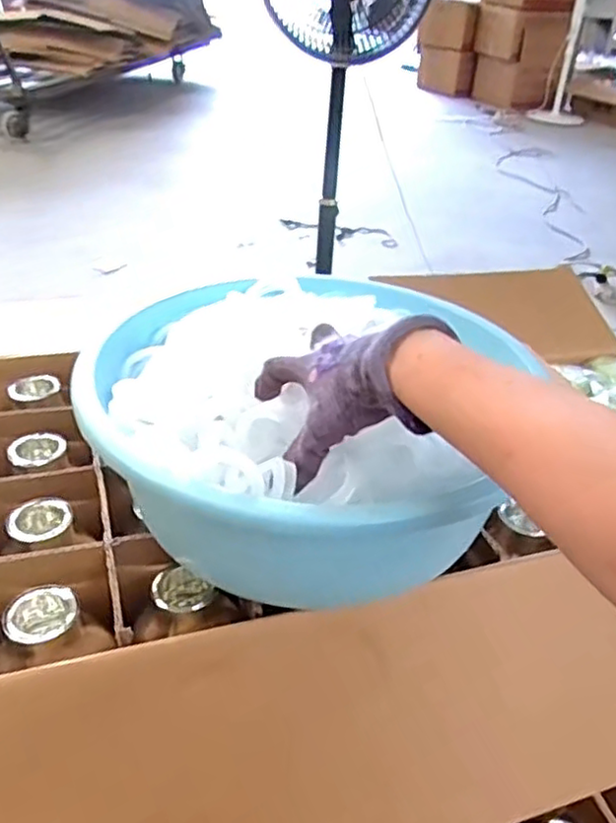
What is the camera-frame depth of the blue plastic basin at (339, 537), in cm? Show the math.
Edge pixels: (70, 376), (548, 376)
Physical size across the view ≈ 38.5 cm
Size in the image = 548 - 70 = 478 px
Focal length ≈ 690 px
Distance from the camera = focal length * physical size / size in the image = 690 * 38.5 / 478 = 55.6 cm
